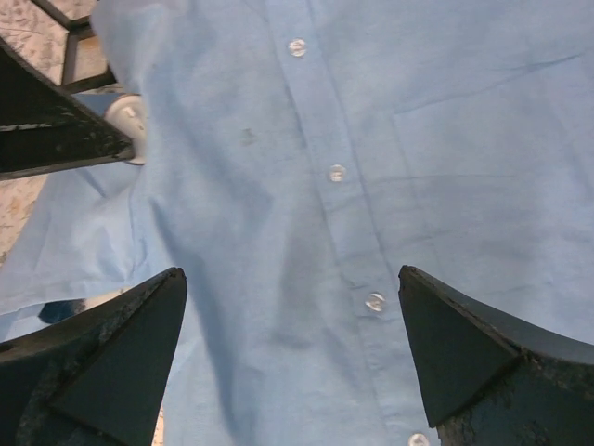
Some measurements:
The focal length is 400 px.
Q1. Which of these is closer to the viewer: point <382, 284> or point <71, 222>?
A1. Point <382, 284> is nearer.

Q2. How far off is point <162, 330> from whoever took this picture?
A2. Close to 124 millimetres.

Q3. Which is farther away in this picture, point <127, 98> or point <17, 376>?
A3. Point <127, 98>.

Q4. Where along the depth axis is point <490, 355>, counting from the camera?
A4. I'd say 80 millimetres.

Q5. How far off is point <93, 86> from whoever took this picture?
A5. It's about 395 millimetres away.

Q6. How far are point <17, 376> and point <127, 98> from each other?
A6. Around 218 millimetres.

